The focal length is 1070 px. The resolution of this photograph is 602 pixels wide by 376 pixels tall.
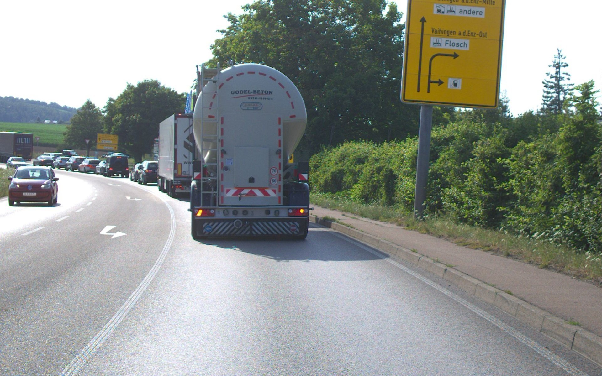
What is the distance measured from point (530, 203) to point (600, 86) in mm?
3047

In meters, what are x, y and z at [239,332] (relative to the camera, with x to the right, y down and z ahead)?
(-0.56, 1.40, 10.22)

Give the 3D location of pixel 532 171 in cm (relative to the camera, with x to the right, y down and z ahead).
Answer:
(450, -24, 2073)

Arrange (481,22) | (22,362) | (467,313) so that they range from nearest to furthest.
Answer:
(22,362) → (467,313) → (481,22)

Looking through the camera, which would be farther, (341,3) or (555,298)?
(341,3)

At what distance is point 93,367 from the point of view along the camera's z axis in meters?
8.25

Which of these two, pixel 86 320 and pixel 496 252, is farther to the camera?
pixel 496 252

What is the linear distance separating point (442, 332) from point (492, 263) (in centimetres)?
645

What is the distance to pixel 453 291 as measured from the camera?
13817mm

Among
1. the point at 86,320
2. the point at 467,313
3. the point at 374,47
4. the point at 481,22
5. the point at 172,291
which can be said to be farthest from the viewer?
the point at 374,47

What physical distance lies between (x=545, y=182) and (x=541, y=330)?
994cm

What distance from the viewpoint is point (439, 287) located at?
14218mm

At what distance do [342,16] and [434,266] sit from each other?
151ft

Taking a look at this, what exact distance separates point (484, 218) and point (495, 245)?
3.98m

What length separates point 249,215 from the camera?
22.3 m

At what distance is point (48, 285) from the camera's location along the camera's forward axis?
14.1 meters

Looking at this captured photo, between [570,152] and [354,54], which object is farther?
[354,54]

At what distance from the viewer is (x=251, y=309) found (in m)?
11.8

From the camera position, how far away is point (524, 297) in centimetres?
1194

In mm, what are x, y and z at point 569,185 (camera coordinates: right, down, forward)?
(4730, 19, 18775)

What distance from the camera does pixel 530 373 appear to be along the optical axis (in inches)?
325

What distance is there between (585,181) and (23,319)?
34.9 ft

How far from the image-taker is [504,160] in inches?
870
